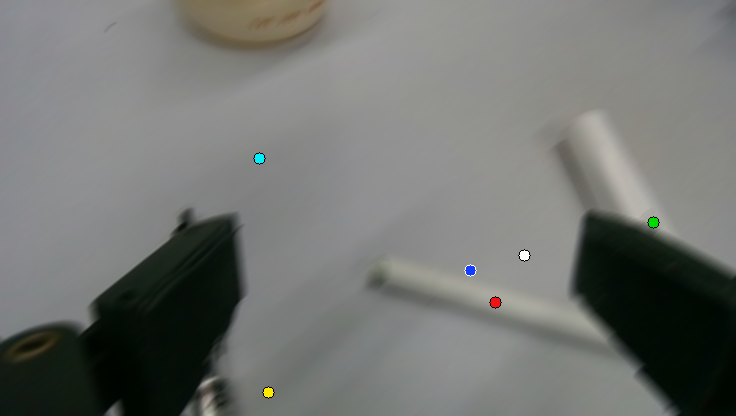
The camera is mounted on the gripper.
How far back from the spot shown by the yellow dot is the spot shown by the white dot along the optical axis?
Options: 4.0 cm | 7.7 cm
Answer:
4.0 cm
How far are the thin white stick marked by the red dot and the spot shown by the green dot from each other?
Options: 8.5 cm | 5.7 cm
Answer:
8.5 cm
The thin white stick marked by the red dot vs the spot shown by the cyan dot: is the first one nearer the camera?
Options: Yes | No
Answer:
Yes
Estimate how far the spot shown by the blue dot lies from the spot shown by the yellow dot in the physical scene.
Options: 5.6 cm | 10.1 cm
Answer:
10.1 cm
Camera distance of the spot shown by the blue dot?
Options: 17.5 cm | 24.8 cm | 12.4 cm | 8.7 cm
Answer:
17.5 cm
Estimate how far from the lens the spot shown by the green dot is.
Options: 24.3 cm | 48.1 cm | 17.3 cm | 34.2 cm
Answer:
17.3 cm
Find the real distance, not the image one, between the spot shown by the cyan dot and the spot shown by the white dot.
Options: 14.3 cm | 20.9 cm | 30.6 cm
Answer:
14.3 cm
